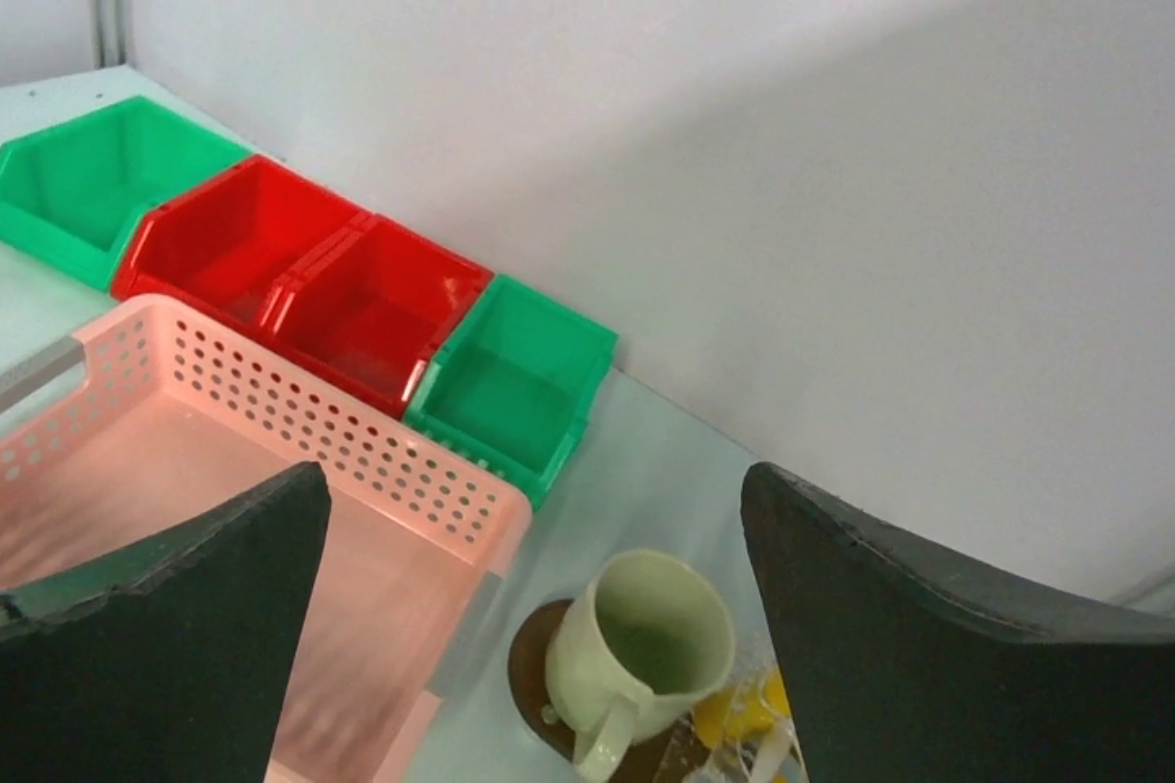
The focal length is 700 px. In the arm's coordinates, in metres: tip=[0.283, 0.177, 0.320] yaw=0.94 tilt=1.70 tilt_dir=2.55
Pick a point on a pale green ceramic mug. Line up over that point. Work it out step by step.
Pale green ceramic mug: pixel (642, 651)
Spot straight below the gripper: below the picture
Gap right in the picture ≈ 0.147 m
Gap up in the picture ≈ 0.112 m
Picture right, in the arm's axes = (cos(yaw), sin(yaw)) = (cos(0.94), sin(0.94)) = (0.590, 0.808)
Picture up, in the arm's axes = (-sin(yaw), cos(yaw)) = (-0.808, 0.590)
Move = gap right * picture right + gap up * picture up = 0.147 * (0.590, 0.808) + 0.112 * (-0.808, 0.590) = (-0.004, 0.185) m
Target = tip + move = (0.283, 0.177) + (-0.004, 0.185) = (0.279, 0.362) m
Length of the move = sqrt((-0.004)^2 + 0.185^2) = 0.185 m
Lined up to begin with (within 0.02 m)? 0.185 >= 0.02, so no
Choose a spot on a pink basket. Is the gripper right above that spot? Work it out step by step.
Pink basket: pixel (190, 415)
Spot straight below the gripper: below the picture
Gap right in the picture ≈ -0.173 m
Gap up in the picture ≈ 0.259 m
Picture right, in the arm's axes = (cos(yaw), sin(yaw)) = (cos(0.94), sin(0.94)) = (0.590, 0.808)
Picture up, in the arm's axes = (-sin(yaw), cos(yaw)) = (-0.808, 0.590)
Move = gap right * picture right + gap up * picture up = -0.173 * (0.590, 0.808) + 0.259 * (-0.808, 0.590) = (-0.311, 0.013) m
Target = tip + move = (0.283, 0.177) + (-0.311, 0.013) = (-0.028, 0.190) m
Length of the move = sqrt((-0.311)^2 + 0.013^2) = 0.311 m
Lined up (within 0.02 m)? 0.311 >= 0.02, so no
